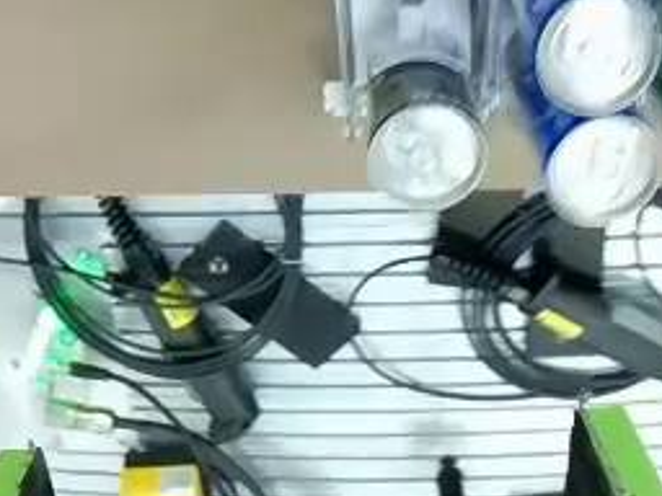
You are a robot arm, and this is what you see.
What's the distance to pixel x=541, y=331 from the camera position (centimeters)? It's about 78.8 cm away.
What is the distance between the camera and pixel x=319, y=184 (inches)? 22.4 in, roughly.
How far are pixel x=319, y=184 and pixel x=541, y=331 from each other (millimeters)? approx 309 mm
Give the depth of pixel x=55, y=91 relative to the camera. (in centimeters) 53.7 cm, roughly.
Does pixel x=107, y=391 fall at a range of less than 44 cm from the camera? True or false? false
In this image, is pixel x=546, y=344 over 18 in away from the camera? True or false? true
